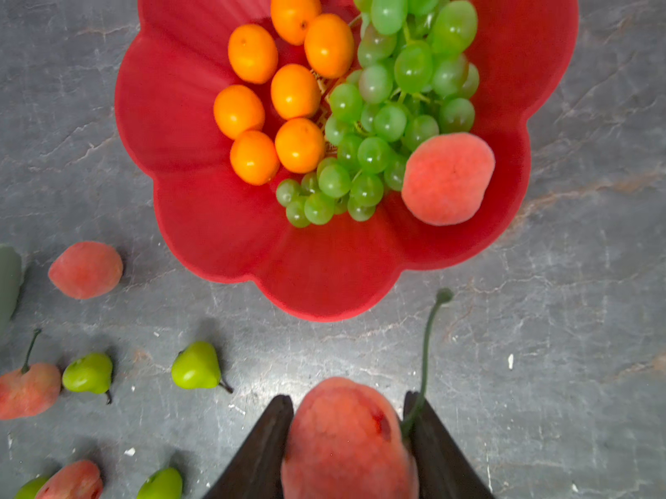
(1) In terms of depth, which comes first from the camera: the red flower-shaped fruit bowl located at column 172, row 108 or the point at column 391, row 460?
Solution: the point at column 391, row 460
